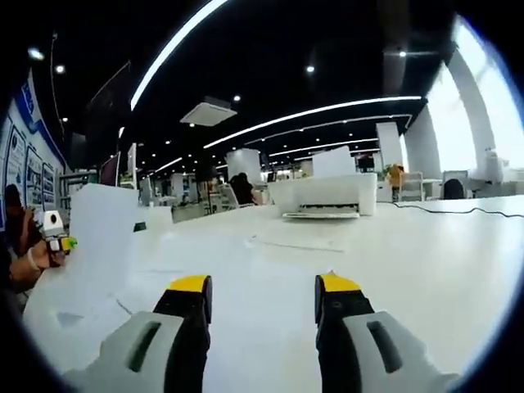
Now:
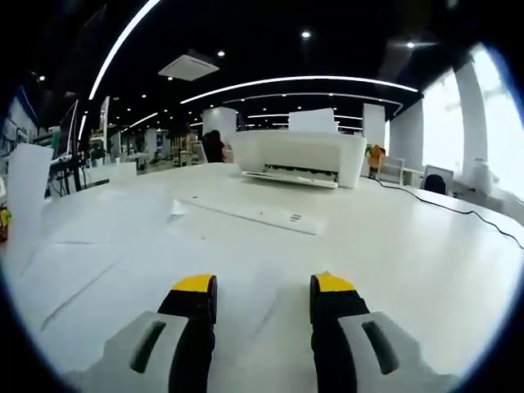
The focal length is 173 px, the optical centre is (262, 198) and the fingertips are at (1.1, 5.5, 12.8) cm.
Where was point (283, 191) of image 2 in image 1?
[318, 226]
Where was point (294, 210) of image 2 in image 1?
[328, 239]
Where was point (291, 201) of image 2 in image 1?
[324, 233]
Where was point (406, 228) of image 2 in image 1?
[419, 240]
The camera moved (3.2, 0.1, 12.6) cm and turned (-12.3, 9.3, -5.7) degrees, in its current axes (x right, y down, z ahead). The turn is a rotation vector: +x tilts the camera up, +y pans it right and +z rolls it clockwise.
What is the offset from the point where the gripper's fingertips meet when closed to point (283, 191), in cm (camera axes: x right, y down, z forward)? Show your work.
Match in image 1: (318, 226)
Lens distortion: small
Corrected for the turn = (318, 226) rotated by (12.3, -9.3, 5.7) degrees = (287, 192)
Shift in x = 287 - 283 = 4 px, too small to triangulate
Estimated depth: about 38.0 cm
Right of the camera = (x - centre x) * depth / focal length = (283 - 262) * 38.0 / 173 = 4.6 cm
Down from the camera = (y - centre y) * depth / focal length = (191 - 198) * 38.0 / 173 = -1.5 cm
From the fingertips = (right, down, depth) - fingertips = (4.6, -1.5, 38.0) - (1.1, 5.5, 12.8) = (3.5, -7.0, 25.2) cm
Would the fingertips close on that exact spot? no
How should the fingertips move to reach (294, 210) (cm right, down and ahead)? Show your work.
Match in image 1: (328, 239)
Lens distortion: small
Corrected for the turn = (328, 239) rotated by (12.3, -9.3, 5.7) degrees = (294, 205)
Shift in y = 205 - 210 = -5 px, too small to triangulate
Estimated depth: about 27.0 cm
Right of the camera = (x - centre x) * depth / focal length = (294 - 262) * 27.0 / 173 = 5.0 cm
Down from the camera = (y - centre y) * depth / focal length = (210 - 198) * 27.0 / 173 = 1.9 cm
From the fingertips = (right, down, depth) - fingertips = (5.0, 1.9, 27.0) - (1.1, 5.5, 12.8) = (3.9, -3.6, 14.2) cm
Would the fingertips close on that exact spot? no
